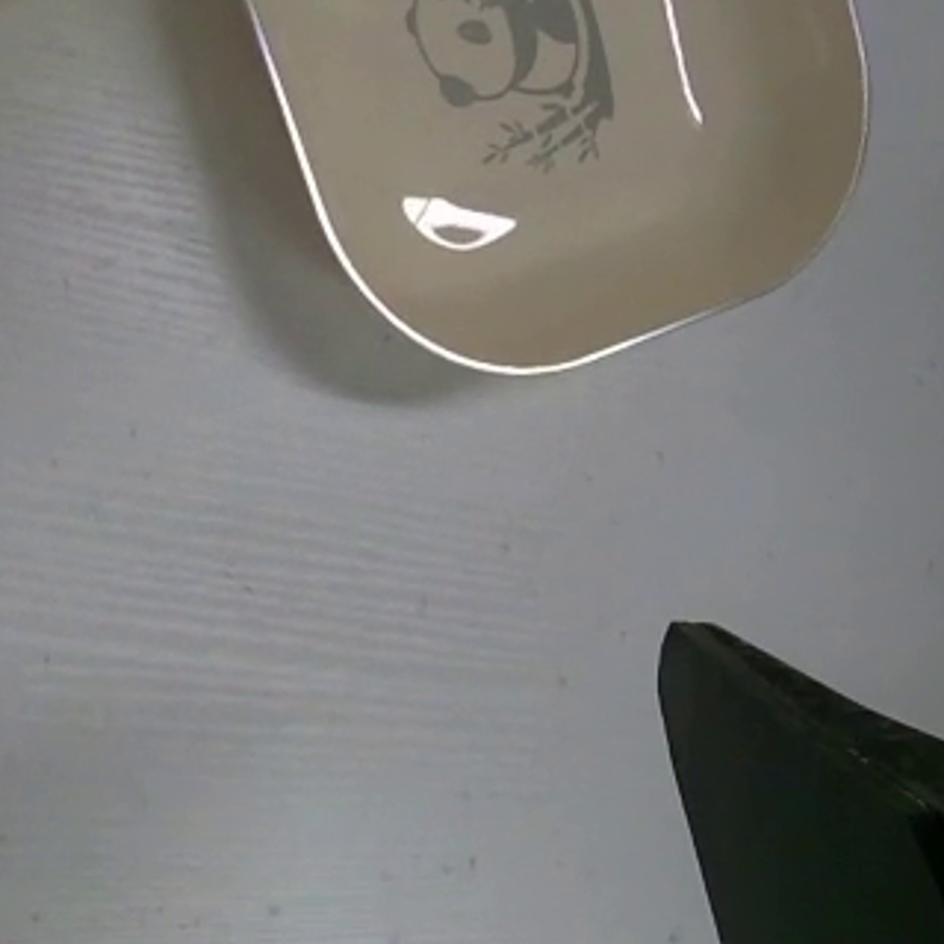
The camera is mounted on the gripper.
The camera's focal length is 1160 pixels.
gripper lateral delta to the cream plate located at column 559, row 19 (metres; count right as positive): 0.056
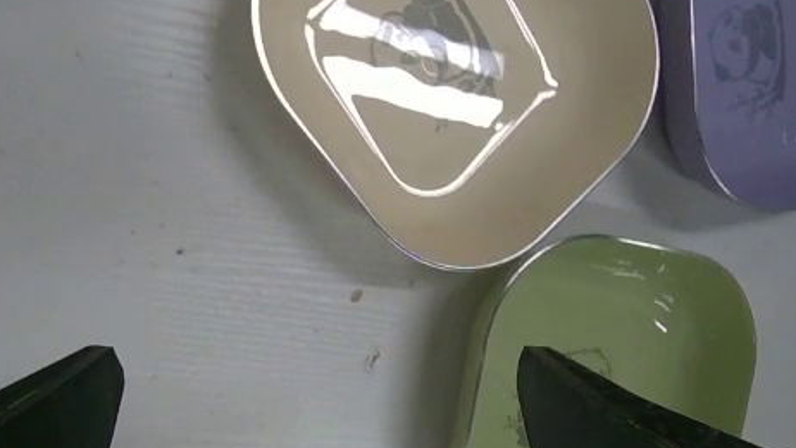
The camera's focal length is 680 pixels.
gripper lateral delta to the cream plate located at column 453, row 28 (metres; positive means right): 0.051
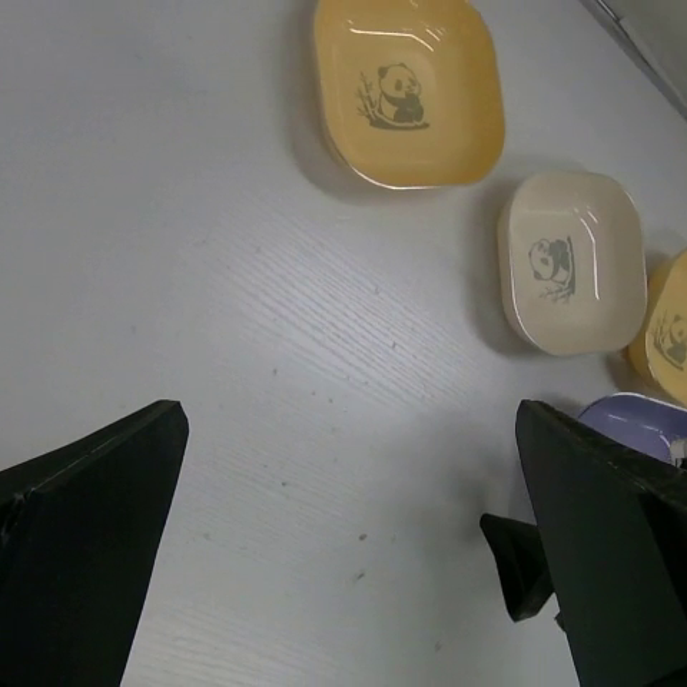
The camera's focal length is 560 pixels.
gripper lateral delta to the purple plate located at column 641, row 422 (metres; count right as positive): 0.247
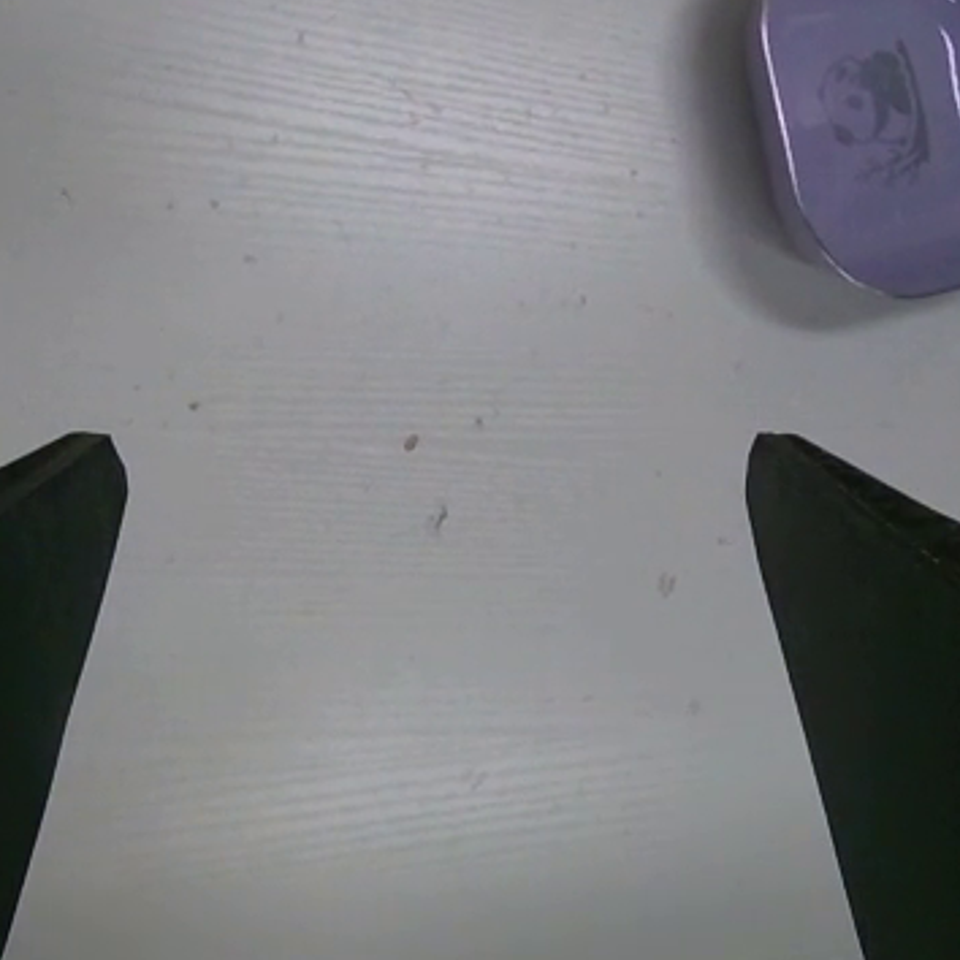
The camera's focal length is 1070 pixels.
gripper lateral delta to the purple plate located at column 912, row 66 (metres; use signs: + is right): 0.184
